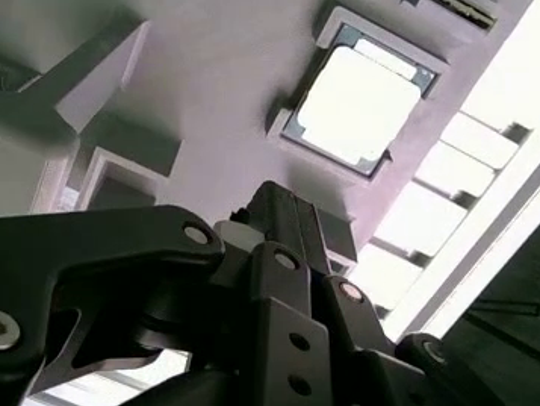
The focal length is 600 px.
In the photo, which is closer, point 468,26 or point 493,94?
point 468,26

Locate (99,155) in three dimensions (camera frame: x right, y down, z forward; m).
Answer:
(-0.072, -0.020, 0.250)

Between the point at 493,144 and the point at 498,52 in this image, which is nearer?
the point at 498,52

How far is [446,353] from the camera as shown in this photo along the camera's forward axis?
0.410ft

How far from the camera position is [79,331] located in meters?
0.10

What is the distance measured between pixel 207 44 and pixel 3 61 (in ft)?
0.31

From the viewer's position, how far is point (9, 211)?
0.15 m

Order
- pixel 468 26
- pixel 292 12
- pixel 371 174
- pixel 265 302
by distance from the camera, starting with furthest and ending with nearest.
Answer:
pixel 371 174
pixel 292 12
pixel 468 26
pixel 265 302

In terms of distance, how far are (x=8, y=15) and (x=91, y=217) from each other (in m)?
0.20

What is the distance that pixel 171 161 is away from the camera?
0.27 meters

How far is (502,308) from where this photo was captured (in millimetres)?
1307

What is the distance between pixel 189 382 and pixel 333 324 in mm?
41

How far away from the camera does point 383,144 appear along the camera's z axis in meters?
0.27

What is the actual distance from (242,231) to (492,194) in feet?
0.67

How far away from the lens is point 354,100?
0.868ft

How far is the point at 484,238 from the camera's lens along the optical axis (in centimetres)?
32.1

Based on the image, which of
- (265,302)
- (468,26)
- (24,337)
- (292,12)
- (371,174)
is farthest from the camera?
(371,174)

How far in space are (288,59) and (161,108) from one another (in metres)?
0.06

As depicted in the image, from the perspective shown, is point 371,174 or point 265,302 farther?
point 371,174

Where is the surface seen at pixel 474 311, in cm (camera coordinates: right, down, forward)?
(44.1, 23.5, 130.4)

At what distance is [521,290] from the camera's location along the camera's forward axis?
130.7cm

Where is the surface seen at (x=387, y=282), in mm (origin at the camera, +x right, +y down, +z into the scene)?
(65, 44, 333)

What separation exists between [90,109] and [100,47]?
0.02m
